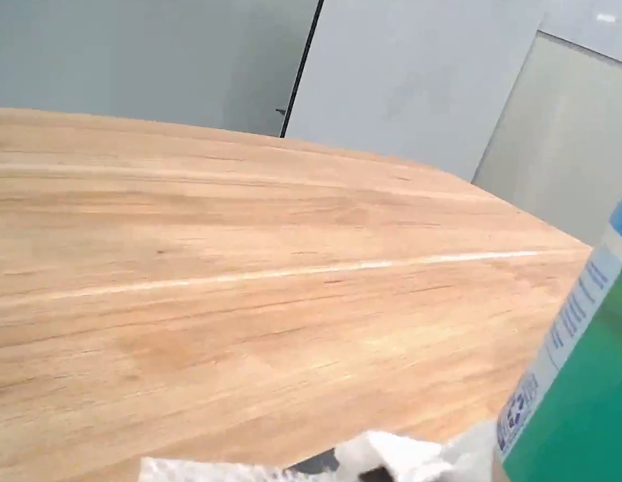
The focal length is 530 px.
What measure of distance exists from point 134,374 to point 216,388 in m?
0.032

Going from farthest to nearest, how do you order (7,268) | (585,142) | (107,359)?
(585,142) → (7,268) → (107,359)

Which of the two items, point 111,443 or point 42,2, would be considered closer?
point 111,443

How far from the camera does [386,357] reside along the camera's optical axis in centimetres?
27.4

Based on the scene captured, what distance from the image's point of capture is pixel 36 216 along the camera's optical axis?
1.012 ft

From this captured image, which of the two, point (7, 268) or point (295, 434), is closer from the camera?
point (295, 434)

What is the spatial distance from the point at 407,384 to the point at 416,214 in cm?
32.5

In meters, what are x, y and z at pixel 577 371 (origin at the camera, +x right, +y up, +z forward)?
(0.089, -0.041, 0.161)

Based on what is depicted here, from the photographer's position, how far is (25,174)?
356 millimetres

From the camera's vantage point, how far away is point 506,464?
0.603ft

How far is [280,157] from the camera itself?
1.939 feet

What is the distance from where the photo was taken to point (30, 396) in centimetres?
18.3

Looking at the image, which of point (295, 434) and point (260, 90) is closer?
point (295, 434)

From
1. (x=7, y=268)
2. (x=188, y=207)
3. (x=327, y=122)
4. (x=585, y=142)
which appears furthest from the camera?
(x=585, y=142)

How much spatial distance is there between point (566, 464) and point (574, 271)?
46.4 centimetres

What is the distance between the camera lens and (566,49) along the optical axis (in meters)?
2.477

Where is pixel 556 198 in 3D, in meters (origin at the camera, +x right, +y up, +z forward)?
(1.199, 0.245, 2.510)

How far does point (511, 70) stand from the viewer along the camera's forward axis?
96.37 inches

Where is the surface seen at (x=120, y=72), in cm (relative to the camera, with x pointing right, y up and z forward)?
(-59.6, 53.2, 174.9)

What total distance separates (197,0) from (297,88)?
41.8 centimetres

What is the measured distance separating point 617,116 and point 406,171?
2.045 meters

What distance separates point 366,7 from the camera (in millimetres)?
1866

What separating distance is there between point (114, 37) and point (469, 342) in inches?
66.26
